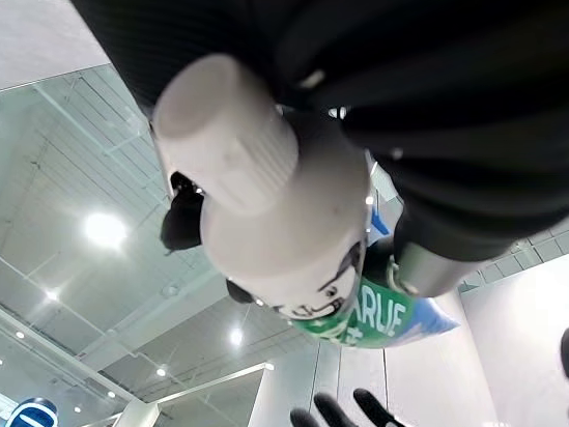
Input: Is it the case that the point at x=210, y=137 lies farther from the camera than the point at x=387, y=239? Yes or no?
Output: no
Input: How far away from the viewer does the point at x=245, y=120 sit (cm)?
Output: It's about 6.3 centimeters away.
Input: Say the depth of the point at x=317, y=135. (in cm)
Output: That's 8.3 centimeters.
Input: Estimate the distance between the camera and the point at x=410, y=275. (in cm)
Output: It's roughly 10.3 centimeters from the lens.
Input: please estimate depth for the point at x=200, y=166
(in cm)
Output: 6.5 centimeters or so.
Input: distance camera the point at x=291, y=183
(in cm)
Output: Approximately 8.1 centimeters.
